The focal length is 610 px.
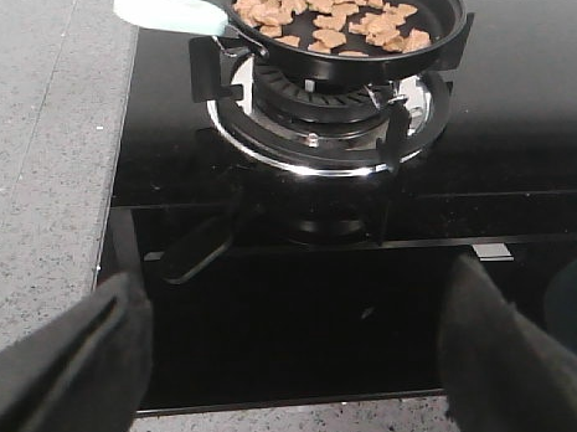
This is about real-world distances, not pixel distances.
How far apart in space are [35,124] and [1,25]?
0.15 metres

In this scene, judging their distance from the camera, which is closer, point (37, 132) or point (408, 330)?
point (408, 330)

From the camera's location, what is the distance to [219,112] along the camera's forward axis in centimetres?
43.5

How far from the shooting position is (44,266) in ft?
1.17

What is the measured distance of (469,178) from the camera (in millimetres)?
412

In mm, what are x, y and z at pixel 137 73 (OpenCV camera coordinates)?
(-120, -113, 484)

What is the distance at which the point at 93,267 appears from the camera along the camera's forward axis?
13.98 inches

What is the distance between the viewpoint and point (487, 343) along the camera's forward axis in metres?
0.10

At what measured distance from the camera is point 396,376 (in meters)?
0.31

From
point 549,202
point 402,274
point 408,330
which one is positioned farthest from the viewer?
point 549,202

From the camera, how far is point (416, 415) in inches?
11.76

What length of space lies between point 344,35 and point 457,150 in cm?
11.5

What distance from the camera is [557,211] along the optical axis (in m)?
0.39

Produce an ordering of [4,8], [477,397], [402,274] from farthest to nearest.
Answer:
[4,8] > [402,274] > [477,397]

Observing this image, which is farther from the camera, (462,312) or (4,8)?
(4,8)

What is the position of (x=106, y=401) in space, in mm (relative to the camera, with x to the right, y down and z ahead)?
(-28, 28, 96)

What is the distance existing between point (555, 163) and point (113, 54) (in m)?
0.36

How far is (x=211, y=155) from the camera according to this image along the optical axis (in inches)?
16.47

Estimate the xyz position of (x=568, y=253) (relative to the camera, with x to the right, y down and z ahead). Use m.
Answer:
(0.171, 0.023, 0.369)

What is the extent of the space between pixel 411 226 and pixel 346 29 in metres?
0.14

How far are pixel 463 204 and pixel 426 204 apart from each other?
0.03 metres

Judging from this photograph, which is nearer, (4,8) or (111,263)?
(111,263)

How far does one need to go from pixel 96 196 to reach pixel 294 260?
5.38 inches
